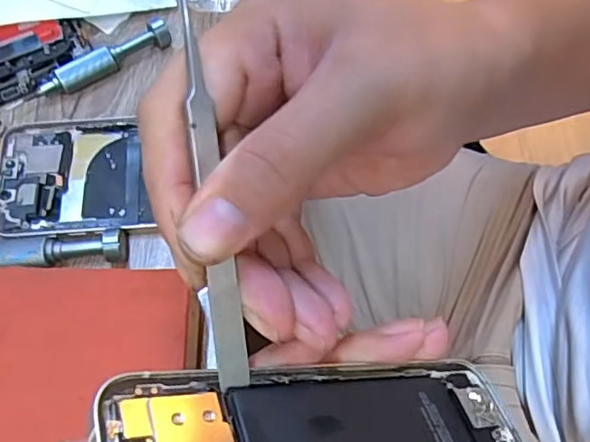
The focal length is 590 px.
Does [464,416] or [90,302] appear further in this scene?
[90,302]

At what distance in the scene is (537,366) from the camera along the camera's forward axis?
39.3cm

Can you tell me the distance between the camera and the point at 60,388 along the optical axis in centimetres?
23.9

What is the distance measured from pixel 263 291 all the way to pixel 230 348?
0.019 meters

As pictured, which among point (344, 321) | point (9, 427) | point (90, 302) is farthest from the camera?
point (90, 302)

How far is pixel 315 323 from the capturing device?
0.175 m

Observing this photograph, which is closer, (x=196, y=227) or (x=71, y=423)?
(x=196, y=227)

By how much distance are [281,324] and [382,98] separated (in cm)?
7.0

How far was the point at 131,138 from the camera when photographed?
0.335 meters

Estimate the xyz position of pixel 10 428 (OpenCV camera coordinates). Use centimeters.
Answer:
(-11.5, 8.4, 23.2)

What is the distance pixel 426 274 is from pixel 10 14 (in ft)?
1.171

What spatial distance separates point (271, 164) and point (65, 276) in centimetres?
14.7

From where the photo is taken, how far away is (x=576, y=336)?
341 millimetres

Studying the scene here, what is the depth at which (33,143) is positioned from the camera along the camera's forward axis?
0.326m

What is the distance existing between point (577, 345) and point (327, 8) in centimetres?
25.7

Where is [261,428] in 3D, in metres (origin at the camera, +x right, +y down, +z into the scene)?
(-0.009, 0.057, 0.161)

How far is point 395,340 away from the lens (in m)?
0.201

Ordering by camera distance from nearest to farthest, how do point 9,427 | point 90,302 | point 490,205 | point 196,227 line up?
point 196,227, point 9,427, point 90,302, point 490,205

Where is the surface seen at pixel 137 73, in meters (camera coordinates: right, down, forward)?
(-0.098, -0.092, 0.360)

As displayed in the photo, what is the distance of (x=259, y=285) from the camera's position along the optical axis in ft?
0.560

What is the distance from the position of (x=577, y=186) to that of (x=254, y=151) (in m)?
0.388

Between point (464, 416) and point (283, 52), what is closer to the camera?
point (283, 52)

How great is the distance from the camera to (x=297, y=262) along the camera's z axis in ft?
0.643
